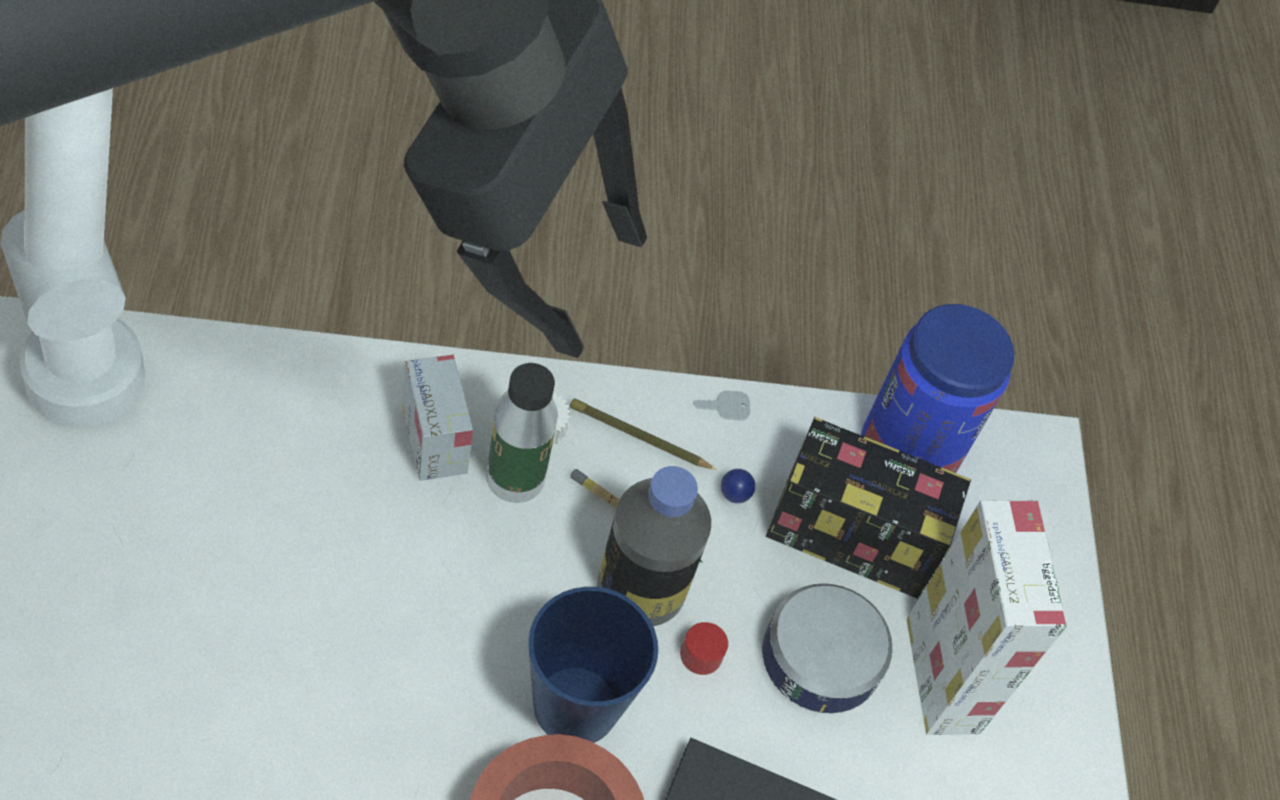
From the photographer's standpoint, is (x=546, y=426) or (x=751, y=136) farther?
(x=751, y=136)

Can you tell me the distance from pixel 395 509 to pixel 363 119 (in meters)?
1.227

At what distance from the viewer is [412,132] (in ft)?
7.626

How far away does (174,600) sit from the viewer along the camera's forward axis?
114.1cm

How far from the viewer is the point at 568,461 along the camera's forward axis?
1246 millimetres

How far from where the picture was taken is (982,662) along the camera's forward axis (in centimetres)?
107.2

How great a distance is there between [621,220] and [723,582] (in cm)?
39.4

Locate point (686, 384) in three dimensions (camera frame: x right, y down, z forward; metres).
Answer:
(0.035, -0.012, 1.300)

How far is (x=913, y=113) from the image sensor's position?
2.487 metres

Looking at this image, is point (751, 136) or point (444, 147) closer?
point (444, 147)

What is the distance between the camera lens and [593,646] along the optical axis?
44.57 inches

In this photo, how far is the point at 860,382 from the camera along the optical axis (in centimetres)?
220.5

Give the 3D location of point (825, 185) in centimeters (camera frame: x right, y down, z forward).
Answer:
(25.8, -29.8, 238.4)

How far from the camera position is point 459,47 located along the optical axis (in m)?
0.673

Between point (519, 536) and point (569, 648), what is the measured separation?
107mm

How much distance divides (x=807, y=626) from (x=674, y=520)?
0.452 ft

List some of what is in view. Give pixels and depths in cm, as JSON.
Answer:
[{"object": "cylinder", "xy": [704, 648], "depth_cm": 115.5}, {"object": "box", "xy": [985, 617], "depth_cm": 106.4}]

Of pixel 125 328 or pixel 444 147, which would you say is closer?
pixel 444 147
